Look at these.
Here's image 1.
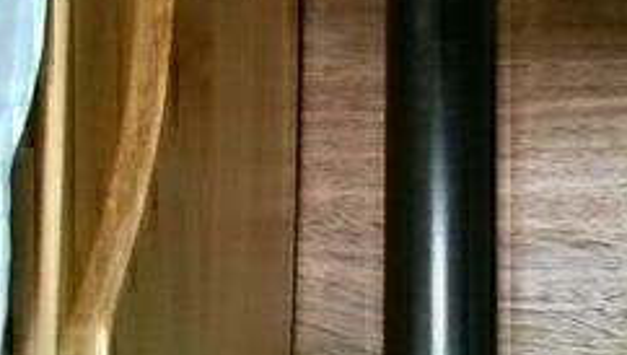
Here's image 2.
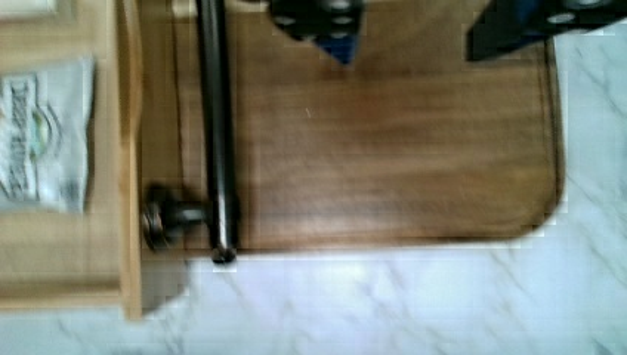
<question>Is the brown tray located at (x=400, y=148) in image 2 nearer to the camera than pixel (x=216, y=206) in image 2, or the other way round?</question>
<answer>pixel (x=216, y=206) in image 2</answer>
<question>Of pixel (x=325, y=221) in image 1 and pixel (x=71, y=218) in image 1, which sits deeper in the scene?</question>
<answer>pixel (x=325, y=221) in image 1</answer>
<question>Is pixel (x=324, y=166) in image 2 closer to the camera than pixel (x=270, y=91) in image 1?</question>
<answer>nope</answer>
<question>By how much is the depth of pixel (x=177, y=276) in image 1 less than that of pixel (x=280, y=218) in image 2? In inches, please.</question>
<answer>9.3</answer>
